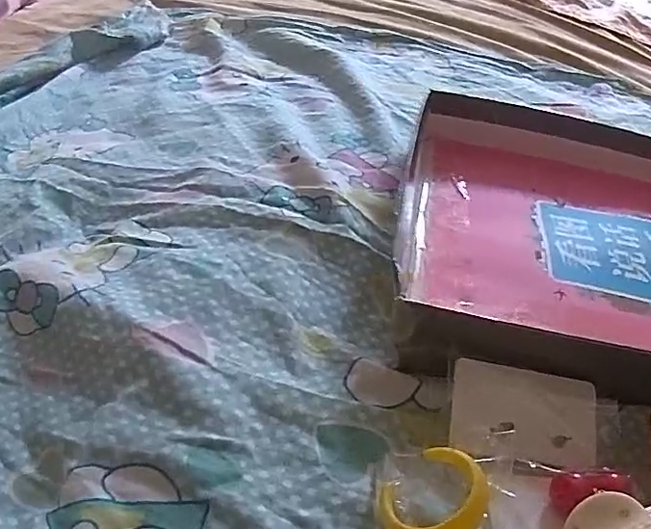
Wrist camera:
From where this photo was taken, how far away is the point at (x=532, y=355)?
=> About 23.4 cm from the camera.
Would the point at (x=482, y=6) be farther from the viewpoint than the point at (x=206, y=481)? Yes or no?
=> yes
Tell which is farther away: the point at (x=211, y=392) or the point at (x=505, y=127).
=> I'd go with the point at (x=505, y=127).
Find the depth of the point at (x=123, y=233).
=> 33.2 cm, roughly.
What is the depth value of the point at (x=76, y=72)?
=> 52.7 cm or so.
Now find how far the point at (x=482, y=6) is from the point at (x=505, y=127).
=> I'd say 43.1 cm.
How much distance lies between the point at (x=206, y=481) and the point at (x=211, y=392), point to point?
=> 3.8 cm or so.
